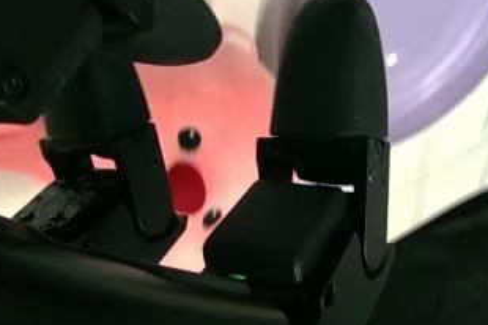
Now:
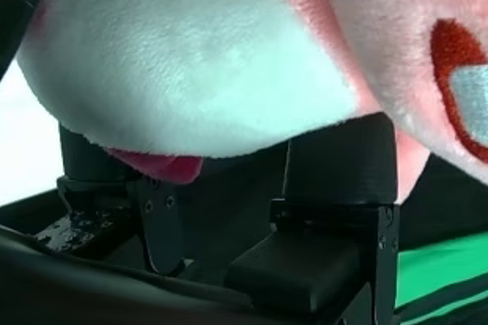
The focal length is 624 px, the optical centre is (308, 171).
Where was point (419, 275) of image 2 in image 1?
out of view
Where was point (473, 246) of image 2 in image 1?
out of view
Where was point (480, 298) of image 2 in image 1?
out of view
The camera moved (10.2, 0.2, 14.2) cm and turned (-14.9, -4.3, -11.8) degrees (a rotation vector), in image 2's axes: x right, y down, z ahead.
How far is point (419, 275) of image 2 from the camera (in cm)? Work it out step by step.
Same point in image 1: out of view, so can't triangulate
Estimated depth ≈ 82.8 cm
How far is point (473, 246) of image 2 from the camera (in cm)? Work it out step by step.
Same point in image 1: out of view, so can't triangulate
Estimated depth ≈ 79.2 cm
